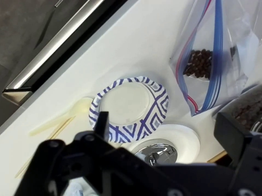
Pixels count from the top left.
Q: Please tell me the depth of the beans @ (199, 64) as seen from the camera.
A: approximately 38.4 cm
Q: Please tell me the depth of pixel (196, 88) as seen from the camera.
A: approximately 41.9 cm
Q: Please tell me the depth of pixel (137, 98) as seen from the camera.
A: approximately 39.5 cm
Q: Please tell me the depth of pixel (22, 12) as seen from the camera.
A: approximately 101.0 cm
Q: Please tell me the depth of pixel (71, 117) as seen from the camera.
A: approximately 38.1 cm
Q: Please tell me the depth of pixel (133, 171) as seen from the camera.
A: approximately 8.3 cm
